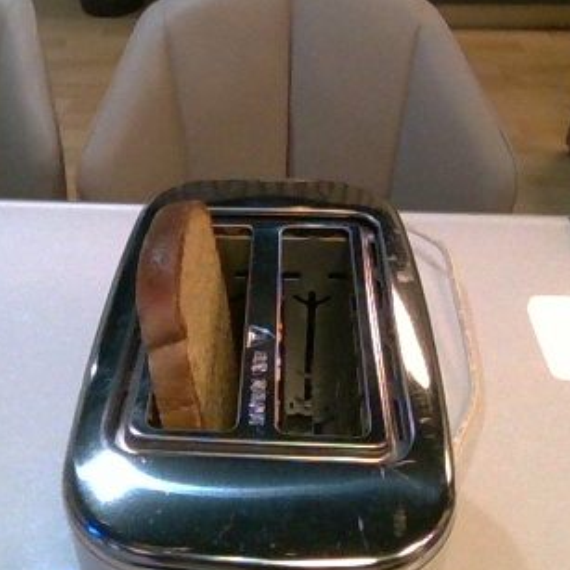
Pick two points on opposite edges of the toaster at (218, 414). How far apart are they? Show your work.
Physical size ~ 15.1 cm
Endpoints: (77, 414), (444, 414)
Apparent size = 444 - 77 = 367 px
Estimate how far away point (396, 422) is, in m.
0.30
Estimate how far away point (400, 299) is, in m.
0.36
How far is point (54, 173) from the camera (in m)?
0.91
